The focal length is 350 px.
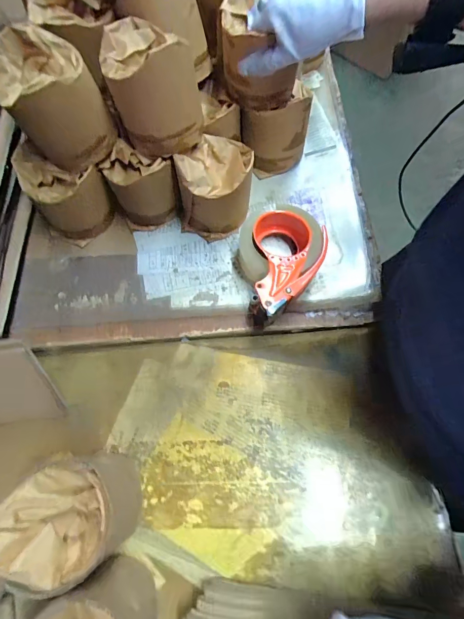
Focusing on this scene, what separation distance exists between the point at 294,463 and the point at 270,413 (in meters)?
0.066

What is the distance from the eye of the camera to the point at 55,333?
0.489m

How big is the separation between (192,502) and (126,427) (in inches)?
4.91

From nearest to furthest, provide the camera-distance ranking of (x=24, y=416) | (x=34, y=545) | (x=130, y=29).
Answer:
(x=34, y=545) → (x=130, y=29) → (x=24, y=416)

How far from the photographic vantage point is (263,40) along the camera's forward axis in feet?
1.301

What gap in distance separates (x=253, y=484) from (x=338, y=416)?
0.137m

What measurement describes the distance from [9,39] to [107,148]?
139 millimetres

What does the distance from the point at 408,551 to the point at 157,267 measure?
487mm

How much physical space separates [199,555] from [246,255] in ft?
1.282

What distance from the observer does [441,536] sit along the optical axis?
0.409 meters

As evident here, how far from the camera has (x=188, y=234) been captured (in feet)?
1.781

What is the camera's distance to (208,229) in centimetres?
52.7

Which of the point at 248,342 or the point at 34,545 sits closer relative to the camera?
the point at 34,545

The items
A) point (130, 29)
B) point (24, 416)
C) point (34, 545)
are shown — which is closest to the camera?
point (34, 545)

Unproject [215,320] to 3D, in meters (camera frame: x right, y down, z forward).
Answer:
(-0.024, 0.016, 0.498)

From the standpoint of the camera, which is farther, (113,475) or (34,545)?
(113,475)

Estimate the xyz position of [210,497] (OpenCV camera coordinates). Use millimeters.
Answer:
(-26, 229, 423)

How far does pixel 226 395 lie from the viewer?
461 millimetres

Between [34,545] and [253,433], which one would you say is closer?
[34,545]

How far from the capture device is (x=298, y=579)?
15.56 inches

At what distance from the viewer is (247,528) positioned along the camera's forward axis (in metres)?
0.413

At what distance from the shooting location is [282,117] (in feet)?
1.617

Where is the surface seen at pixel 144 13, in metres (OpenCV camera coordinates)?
(-0.113, -0.380, 0.446)
